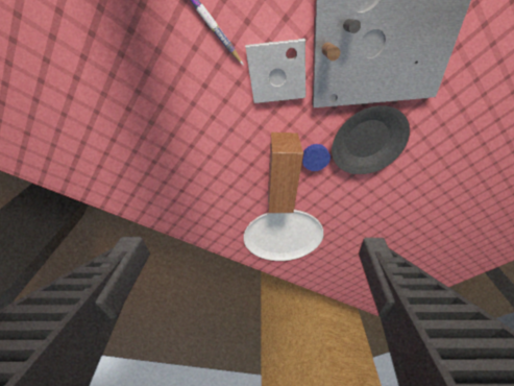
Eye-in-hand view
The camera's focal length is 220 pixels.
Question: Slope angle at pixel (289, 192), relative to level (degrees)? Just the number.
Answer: 0

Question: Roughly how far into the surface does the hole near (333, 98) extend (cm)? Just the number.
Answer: 0.8

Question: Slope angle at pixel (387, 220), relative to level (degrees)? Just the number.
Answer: 0

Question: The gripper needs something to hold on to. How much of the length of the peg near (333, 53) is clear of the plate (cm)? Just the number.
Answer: 3.5

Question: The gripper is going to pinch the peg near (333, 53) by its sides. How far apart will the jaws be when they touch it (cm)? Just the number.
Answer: 1.6

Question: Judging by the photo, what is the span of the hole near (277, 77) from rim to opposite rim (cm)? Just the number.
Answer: 2.6

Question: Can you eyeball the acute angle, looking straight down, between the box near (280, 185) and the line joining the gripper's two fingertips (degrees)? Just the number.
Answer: 86

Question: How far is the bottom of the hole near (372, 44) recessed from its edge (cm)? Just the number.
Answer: 0.4

